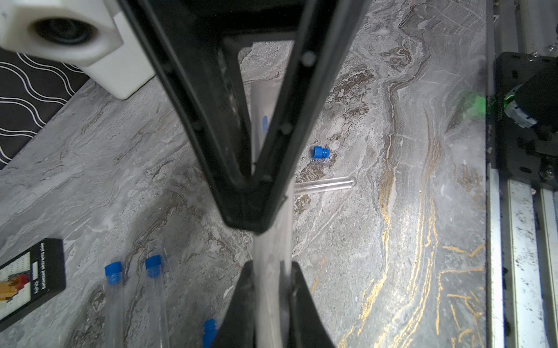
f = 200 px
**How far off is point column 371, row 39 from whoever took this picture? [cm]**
35.6 centimeters

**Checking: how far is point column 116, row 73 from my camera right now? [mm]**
335 millimeters

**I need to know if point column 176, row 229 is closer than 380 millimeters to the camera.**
Yes

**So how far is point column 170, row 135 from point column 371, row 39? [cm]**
39.0 centimeters

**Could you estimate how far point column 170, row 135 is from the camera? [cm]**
32.6 centimeters

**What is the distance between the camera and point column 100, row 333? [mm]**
220 millimeters

